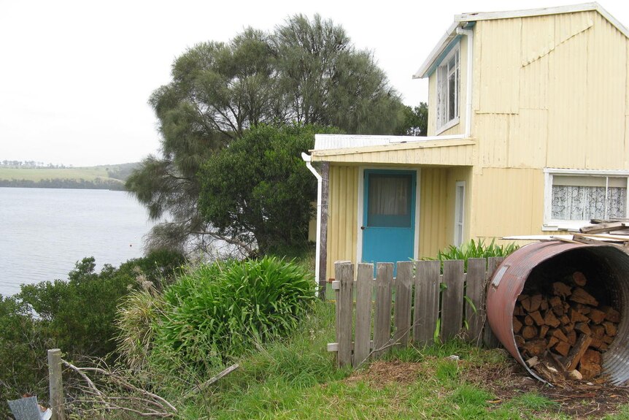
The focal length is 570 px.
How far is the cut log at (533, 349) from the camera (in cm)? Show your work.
Opposite edges: (523, 347), (546, 347)
Actual span: about 21.9 cm
Apparent span = 546 - 523 = 23 px
Distance = focal length * actual span / apparent span = 570 * 21.9 / 23 = 542.7 cm
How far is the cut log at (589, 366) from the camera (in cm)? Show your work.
Opposite edges: (589, 348), (589, 379)
Actual span: about 28.3 cm
Apparent span = 379 - 348 = 31 px
Distance = focal length * actual span / apparent span = 570 * 28.3 / 31 = 520.4 cm
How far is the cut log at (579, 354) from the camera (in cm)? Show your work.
Opposite edges: (589, 334), (566, 370)
Actual span: about 40.3 cm
Apparent span = sqrt((589 - 566)^2 + (370 - 334)^2) = 43 px
Distance = focal length * actual span / apparent span = 570 * 40.3 / 43 = 534.2 cm
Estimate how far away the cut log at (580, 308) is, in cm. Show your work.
Opposite edges: (572, 305), (590, 311)
Actual span: about 17.8 cm
Apparent span = sqrt((590 - 572)^2 + (311 - 305)^2) = 19 px
Distance = focal length * actual span / apparent span = 570 * 17.8 / 19 = 534.0 cm
